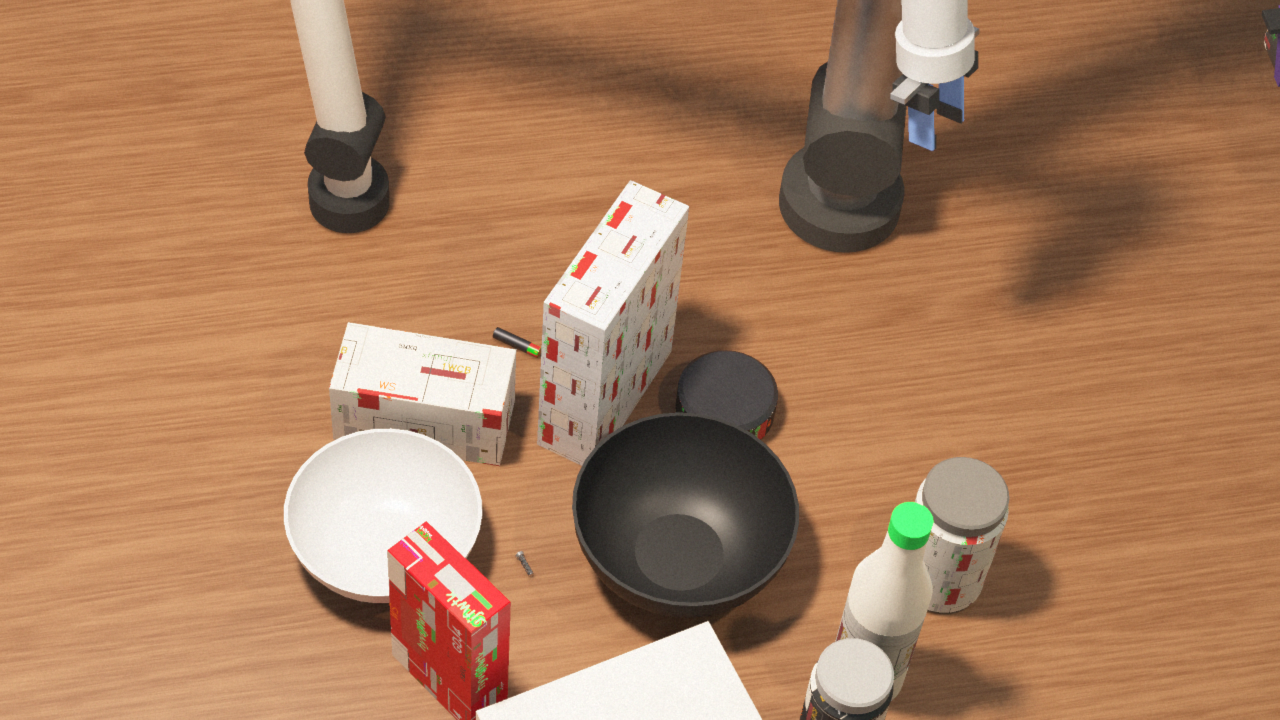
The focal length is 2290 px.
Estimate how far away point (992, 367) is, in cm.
200.0
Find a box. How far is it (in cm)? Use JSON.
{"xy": [425, 389], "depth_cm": 185.7}
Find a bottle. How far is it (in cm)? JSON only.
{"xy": [892, 590], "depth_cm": 167.0}
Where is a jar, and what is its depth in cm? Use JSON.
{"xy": [850, 683], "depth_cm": 165.8}
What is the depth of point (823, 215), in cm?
204.4
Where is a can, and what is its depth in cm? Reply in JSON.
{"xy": [729, 390], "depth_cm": 192.5}
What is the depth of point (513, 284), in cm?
202.1
